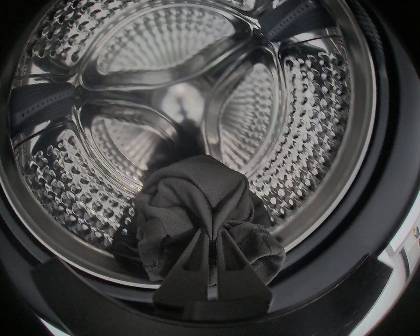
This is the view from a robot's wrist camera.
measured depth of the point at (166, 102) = 183 mm
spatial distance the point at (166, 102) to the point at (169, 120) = 34 mm
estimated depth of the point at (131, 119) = 186 mm
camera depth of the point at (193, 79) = 166 mm
